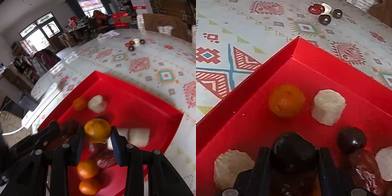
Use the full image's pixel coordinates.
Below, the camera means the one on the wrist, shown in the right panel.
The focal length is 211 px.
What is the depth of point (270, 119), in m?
0.194
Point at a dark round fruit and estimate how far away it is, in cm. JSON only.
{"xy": [293, 149], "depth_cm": 11.3}
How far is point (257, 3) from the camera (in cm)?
40.0
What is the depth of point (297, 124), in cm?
20.2
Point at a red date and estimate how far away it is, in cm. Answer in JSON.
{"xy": [366, 172], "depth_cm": 15.6}
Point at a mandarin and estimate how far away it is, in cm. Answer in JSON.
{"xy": [286, 100], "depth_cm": 18.5}
